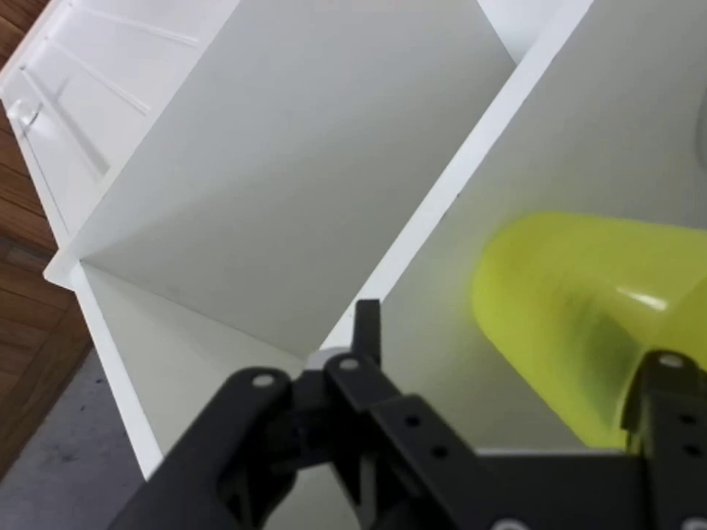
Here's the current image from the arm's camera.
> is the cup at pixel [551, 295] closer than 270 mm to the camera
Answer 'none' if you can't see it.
yes
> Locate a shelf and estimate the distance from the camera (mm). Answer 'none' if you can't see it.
[448, 185], 193 mm
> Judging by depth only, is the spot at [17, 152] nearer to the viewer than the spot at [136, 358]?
no
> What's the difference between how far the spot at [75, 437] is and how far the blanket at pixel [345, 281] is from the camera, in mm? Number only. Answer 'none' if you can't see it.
none
